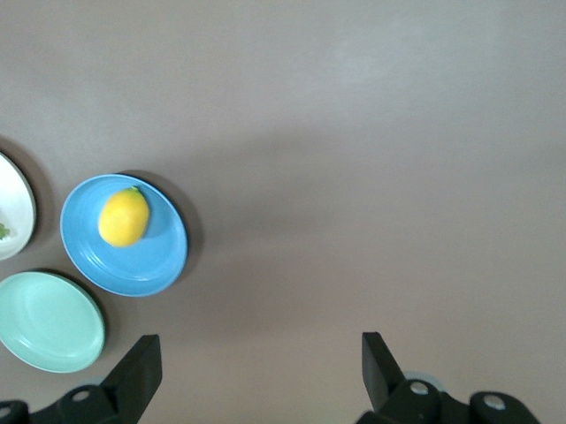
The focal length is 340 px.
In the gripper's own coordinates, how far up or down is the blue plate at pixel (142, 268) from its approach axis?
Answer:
2.9 inches down
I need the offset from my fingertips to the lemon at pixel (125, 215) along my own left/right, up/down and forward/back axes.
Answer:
8.2 inches to the left; 0.8 inches up; 12.4 inches forward
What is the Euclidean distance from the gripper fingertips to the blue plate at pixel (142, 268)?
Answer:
17.6 inches
